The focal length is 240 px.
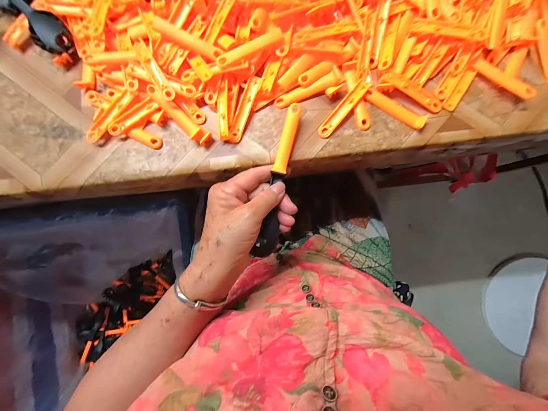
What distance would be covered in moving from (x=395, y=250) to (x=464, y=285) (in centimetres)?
29.3

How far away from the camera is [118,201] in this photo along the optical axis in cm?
52.6

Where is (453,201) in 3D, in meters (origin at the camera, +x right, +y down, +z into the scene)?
(0.787, -0.016, 1.042)

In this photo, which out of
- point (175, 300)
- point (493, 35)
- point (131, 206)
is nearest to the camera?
point (175, 300)

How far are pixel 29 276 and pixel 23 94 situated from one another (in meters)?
0.65

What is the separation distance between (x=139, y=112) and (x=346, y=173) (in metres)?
0.32

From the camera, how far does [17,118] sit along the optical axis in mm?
274

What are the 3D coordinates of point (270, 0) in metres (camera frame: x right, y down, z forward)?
(-0.003, -0.215, 0.250)

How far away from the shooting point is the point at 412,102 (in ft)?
0.89

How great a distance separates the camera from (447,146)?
28.0 cm

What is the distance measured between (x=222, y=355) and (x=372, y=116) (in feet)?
0.94

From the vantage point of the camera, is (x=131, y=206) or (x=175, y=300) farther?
(x=131, y=206)

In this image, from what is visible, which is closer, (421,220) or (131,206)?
(131,206)

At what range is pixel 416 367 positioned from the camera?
203 mm

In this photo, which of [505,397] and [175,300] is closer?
[505,397]

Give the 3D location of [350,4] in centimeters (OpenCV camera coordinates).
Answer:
(8.6, -22.4, 26.6)

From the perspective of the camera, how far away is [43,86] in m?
0.28

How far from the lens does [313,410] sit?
171 mm

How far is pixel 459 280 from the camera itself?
994mm

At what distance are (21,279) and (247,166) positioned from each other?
0.79 meters

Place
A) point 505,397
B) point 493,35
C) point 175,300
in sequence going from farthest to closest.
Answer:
point 493,35, point 175,300, point 505,397

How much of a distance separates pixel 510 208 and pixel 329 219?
1283 mm

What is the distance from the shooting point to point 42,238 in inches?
25.46
